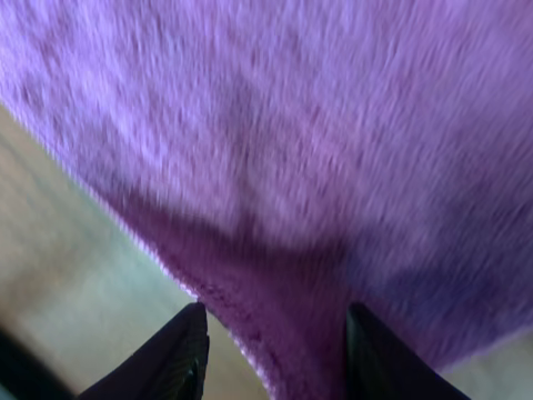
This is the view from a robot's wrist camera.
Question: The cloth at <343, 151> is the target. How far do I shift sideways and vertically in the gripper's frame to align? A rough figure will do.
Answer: 2 centimeters right / 4 centimeters up

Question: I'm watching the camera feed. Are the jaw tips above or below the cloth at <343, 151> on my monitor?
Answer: below

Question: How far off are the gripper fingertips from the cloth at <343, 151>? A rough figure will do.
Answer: 5 centimeters

